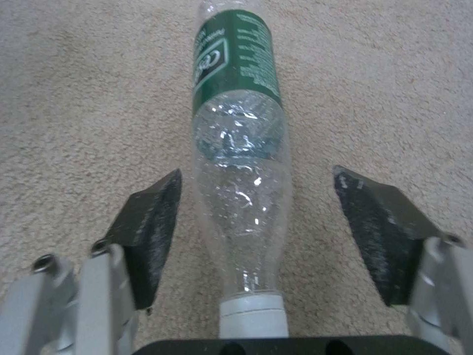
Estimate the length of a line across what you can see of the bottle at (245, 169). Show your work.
Actual size ~ 5.1 cm
Edge pixels: (193, 173), (290, 166)
Size in pixels = sqrt((290 - 193)**2 + (173 - 166)**2) = 97 px
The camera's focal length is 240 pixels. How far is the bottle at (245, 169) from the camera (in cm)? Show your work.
Distance = focal length * actual size / size in pixels = 240 * 5.1 / 97 = 12.6 cm
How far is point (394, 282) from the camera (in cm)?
8.2
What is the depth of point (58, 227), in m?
0.15
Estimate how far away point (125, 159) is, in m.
0.17
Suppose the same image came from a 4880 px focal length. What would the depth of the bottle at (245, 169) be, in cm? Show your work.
Distance = focal length * actual size / size in pixels = 4880 * 5.1 / 97 = 256.6 cm
